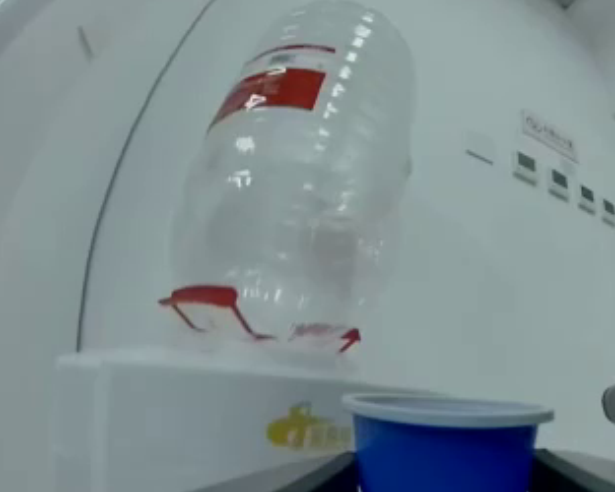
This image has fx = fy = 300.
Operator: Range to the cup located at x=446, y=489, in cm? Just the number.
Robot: 7
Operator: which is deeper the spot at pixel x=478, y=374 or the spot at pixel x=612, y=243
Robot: spot at pixel x=612, y=243
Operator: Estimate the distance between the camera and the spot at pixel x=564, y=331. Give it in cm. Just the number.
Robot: 50
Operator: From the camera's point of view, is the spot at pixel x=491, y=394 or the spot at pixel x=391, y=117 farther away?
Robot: spot at pixel x=491, y=394
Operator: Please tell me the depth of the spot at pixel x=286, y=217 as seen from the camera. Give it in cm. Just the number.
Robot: 27
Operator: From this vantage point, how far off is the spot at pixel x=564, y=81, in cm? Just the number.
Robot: 90
